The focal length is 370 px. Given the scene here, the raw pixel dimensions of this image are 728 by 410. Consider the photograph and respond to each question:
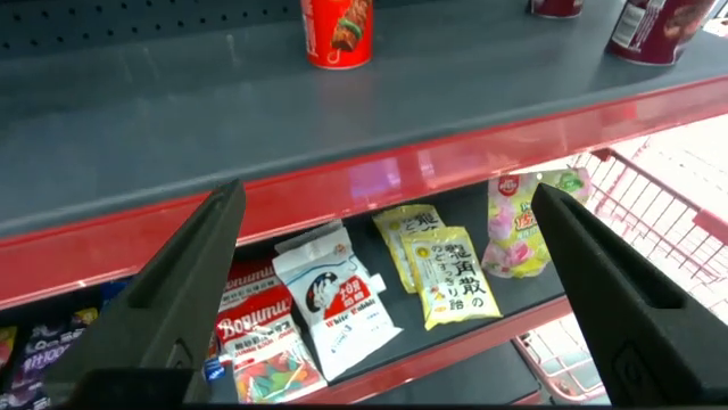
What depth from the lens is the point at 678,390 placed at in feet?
0.23

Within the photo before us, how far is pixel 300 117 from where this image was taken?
29.9cm

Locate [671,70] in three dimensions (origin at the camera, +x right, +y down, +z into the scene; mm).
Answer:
(291, -137, 350)

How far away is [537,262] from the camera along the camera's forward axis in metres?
0.66

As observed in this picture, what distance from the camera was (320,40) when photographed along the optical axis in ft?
1.16

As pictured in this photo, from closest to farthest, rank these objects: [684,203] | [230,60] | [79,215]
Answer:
[79,215] → [230,60] → [684,203]

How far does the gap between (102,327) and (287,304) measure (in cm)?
53.2

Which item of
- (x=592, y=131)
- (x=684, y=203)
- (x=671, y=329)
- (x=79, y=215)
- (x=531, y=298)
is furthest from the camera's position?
(x=531, y=298)

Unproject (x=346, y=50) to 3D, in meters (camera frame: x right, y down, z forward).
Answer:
(-0.017, -0.157, 0.355)

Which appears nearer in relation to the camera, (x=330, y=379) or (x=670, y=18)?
(x=670, y=18)

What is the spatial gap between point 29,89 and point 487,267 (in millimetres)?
676

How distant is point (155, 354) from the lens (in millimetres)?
70

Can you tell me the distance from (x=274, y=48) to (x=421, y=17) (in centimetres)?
19.5

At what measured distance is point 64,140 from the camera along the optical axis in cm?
28.7

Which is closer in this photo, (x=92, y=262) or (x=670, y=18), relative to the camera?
(x=92, y=262)

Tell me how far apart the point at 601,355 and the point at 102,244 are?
0.26 meters

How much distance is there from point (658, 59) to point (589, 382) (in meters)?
0.88

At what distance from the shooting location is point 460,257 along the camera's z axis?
0.68 meters

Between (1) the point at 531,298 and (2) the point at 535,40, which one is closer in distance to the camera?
(2) the point at 535,40

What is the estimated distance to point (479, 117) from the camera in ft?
0.95

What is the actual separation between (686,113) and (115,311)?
0.47 m

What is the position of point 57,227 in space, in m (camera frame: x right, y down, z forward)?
(-0.184, 0.007, 0.223)

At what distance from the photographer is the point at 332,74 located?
14.01 inches
